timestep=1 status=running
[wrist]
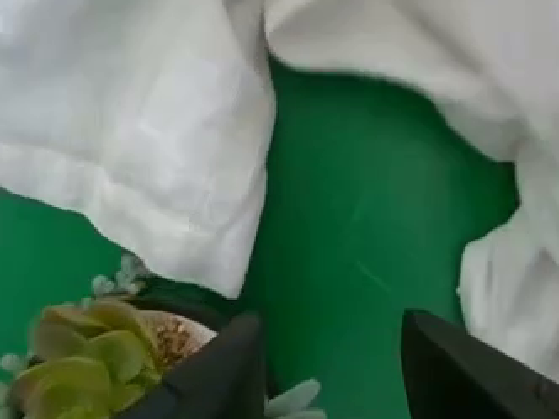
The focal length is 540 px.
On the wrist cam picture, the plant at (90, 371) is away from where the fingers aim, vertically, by 41 mm down.
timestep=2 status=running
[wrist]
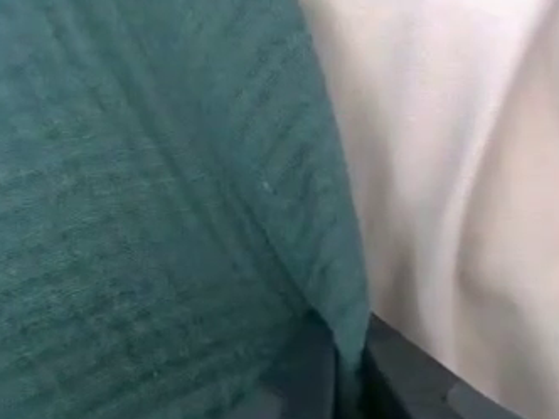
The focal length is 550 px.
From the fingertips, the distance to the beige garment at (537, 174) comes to 61 mm.
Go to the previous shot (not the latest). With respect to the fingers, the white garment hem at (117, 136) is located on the left.
